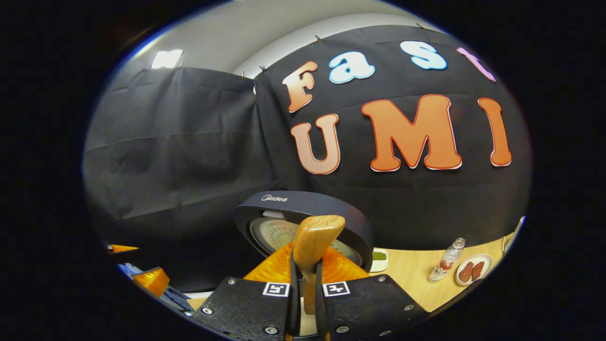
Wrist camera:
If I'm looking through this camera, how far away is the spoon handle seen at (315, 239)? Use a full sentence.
The spoon handle seen at (315, 239) lies at roughly 0.090 meters from the camera.
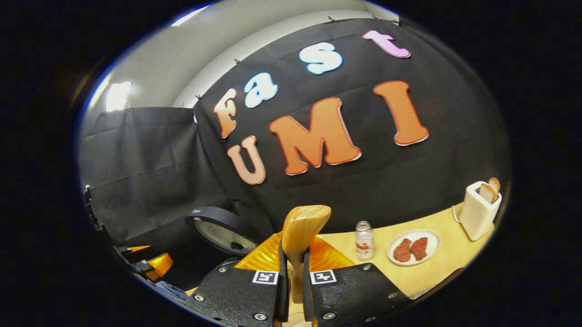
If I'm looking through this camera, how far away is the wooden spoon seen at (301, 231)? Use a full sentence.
The wooden spoon seen at (301, 231) lies at roughly 0.091 meters from the camera.
